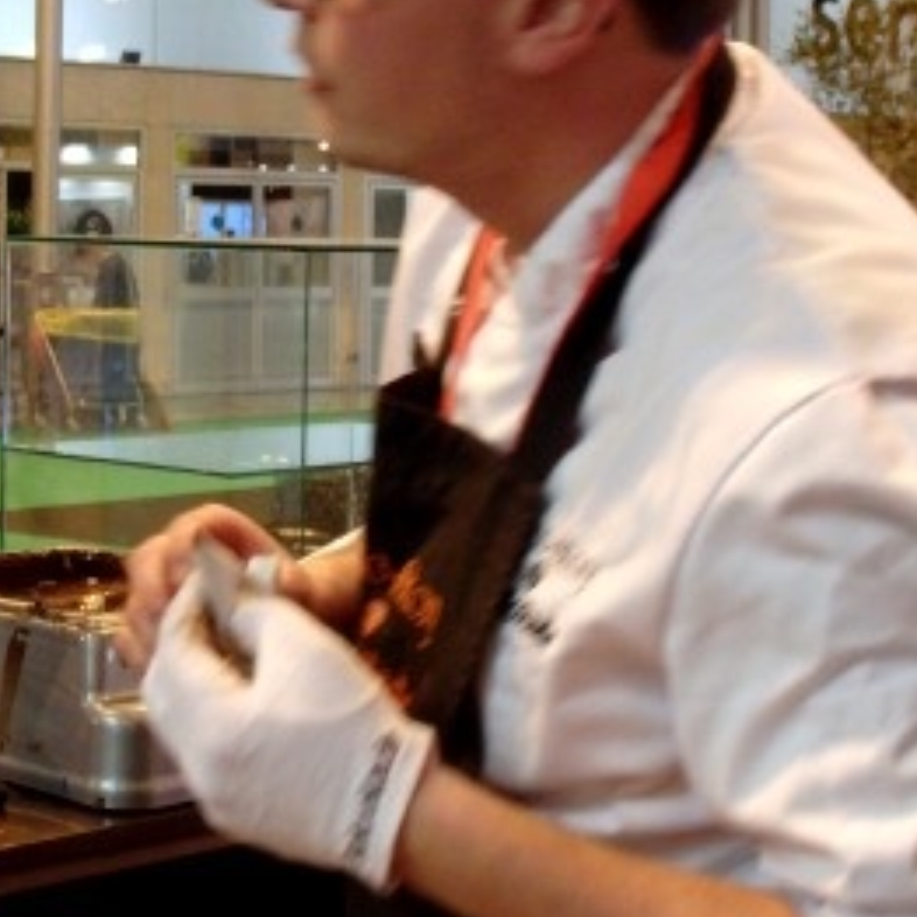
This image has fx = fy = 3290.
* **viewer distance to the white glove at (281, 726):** 156 cm.
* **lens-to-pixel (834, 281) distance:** 158 cm.
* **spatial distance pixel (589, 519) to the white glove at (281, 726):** 19 cm.
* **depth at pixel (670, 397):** 159 cm.
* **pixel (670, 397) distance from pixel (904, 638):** 17 cm.
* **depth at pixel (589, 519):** 161 cm.
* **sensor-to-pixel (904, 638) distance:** 149 cm.
